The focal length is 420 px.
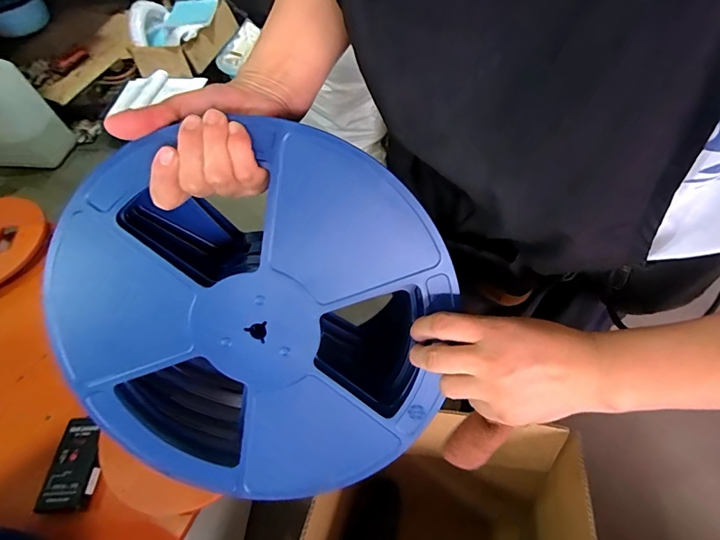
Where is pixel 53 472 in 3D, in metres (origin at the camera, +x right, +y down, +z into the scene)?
(-0.437, 0.293, 0.653)

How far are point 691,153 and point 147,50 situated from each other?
2041 mm

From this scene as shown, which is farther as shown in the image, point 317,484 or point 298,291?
point 317,484

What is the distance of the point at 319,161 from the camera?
321 millimetres

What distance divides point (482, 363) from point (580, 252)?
10.2cm

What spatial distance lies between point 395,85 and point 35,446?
0.79 m

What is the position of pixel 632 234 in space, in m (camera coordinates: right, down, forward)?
(0.151, -0.019, 0.214)

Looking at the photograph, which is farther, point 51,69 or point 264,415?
point 51,69

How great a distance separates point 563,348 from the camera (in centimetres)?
28.0

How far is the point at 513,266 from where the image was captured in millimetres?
357

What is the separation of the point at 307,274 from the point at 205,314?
88mm

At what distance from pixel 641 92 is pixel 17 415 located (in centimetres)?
94.5

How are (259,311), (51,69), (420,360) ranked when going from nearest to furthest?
(420,360)
(259,311)
(51,69)

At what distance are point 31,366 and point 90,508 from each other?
0.30 m

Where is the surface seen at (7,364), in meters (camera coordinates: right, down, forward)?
(-0.610, 0.167, 0.803)

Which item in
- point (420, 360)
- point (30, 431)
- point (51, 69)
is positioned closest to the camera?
point (420, 360)

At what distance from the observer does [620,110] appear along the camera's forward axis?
0.556ft

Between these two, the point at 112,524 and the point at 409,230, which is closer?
the point at 409,230

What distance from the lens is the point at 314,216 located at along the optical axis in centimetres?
33.0

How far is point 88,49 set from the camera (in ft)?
6.08

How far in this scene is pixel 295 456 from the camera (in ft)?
1.22

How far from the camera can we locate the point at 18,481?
2.200 ft

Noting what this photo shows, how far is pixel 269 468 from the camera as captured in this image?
37.5 cm
